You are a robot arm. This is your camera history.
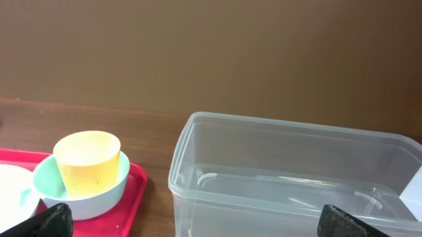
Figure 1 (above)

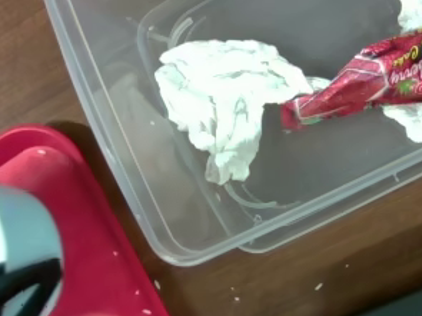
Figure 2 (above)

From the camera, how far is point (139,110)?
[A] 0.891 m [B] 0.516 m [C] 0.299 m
C
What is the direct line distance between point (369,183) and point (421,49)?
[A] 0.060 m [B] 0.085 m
B
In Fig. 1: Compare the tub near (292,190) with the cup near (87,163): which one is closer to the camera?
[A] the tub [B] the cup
B
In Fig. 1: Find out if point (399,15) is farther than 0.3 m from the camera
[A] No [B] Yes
B
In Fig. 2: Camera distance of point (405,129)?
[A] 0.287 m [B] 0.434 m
A
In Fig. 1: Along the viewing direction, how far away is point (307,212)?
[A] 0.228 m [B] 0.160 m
A
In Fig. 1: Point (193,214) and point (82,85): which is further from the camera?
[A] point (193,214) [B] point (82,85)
B
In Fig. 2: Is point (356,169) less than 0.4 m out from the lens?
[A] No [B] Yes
B
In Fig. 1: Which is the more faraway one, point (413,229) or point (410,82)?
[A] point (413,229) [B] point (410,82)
B
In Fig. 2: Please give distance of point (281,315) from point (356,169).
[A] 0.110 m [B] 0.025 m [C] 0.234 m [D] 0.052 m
A
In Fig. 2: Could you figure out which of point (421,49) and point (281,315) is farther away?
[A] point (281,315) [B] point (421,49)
A
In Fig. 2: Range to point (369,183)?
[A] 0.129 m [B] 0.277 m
B
